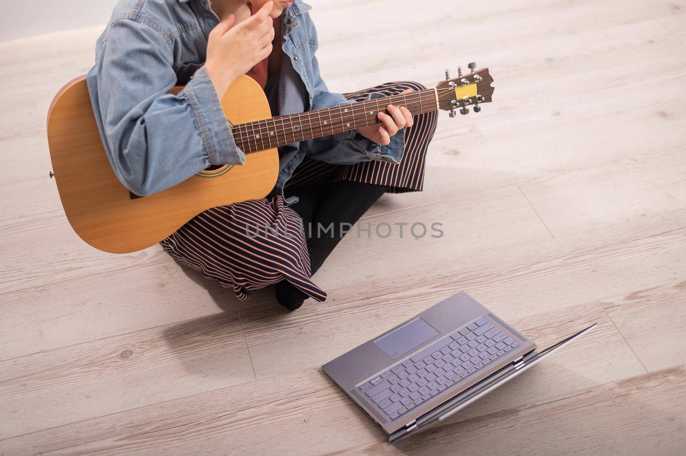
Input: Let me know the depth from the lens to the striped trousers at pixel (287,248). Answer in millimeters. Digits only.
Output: 1983
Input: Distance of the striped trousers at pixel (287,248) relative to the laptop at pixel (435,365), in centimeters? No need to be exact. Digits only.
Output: 40
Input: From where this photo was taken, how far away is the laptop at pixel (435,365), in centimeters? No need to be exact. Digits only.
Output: 197
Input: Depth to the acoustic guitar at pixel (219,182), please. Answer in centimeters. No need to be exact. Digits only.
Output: 195
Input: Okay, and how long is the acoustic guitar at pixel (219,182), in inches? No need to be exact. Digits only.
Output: 36
